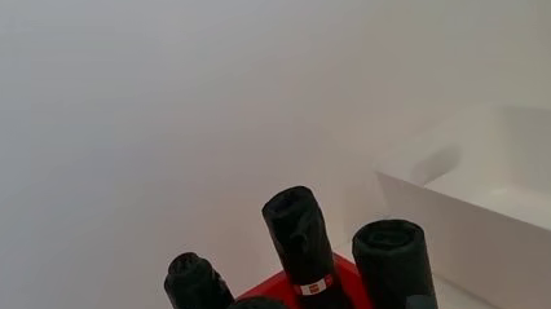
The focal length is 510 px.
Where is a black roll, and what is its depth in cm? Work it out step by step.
Location: (292, 215)
Edges: (292, 283), (334, 267)
Apparent span = √((334 − 292)² + (283 − 267)²) = 45 px
Physical span ≈ 3.7 cm
Depth = focal length × physical span ÷ apparent span = 510 × 3.7 ÷ 45 = 41.9 cm
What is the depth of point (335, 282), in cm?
42.5
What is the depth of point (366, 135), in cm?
62.6
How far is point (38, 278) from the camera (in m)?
0.467
